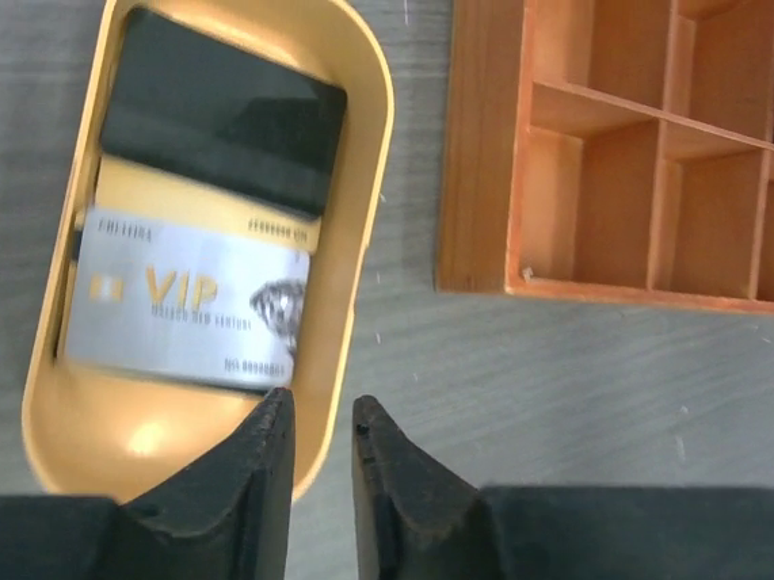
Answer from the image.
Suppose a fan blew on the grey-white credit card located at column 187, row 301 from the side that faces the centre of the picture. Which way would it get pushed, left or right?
left

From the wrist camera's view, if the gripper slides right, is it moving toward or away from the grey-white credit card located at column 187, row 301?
away from

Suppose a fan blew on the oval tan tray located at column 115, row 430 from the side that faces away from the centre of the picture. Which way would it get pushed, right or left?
right

